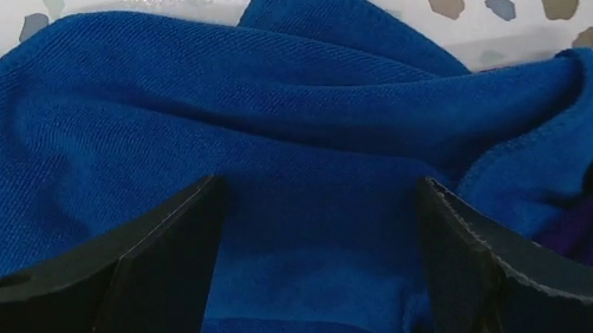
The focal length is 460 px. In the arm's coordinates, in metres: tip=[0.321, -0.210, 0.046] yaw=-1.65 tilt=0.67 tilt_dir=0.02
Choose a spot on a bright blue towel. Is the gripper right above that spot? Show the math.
Bright blue towel: at (320, 104)
Where the gripper would land: (318, 184)
Error right in the picture ~ 0.000 m
Error up in the picture ~ 0.026 m
Picture right, in the arm's axes = (cos(yaw), sin(yaw)) = (cos(-1.65), sin(-1.65)) = (-0.079, -0.997)
Picture up, in the arm's axes = (-sin(yaw), cos(yaw)) = (0.997, -0.079)
Move = error right * picture right + error up * picture up = 0.000 * (-0.079, -0.997) + 0.026 * (0.997, -0.079) = (0.026, -0.002) m
New position = tip + move = (0.321, -0.210) + (0.026, -0.002) = (0.347, -0.212) m
Distance to move = sqrt(0.026**2 + (-0.002)**2) = 0.026 m
Lined up (within 0.02 m)? 0.026 >= 0.02, so no
